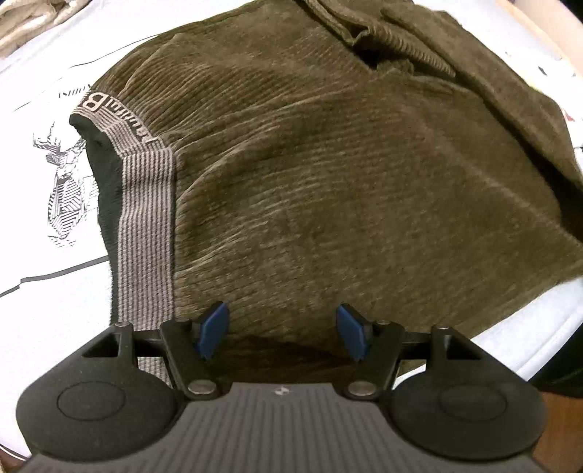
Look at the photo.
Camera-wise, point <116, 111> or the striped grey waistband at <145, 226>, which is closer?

The striped grey waistband at <145, 226> sits closer.

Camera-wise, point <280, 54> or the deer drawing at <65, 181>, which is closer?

The deer drawing at <65, 181> sits closer.

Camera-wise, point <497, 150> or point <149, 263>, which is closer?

Point <149, 263> sits closer.

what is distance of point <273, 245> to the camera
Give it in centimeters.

About 17.8cm from the camera.

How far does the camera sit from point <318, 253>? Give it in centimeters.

18.0cm, roughly.

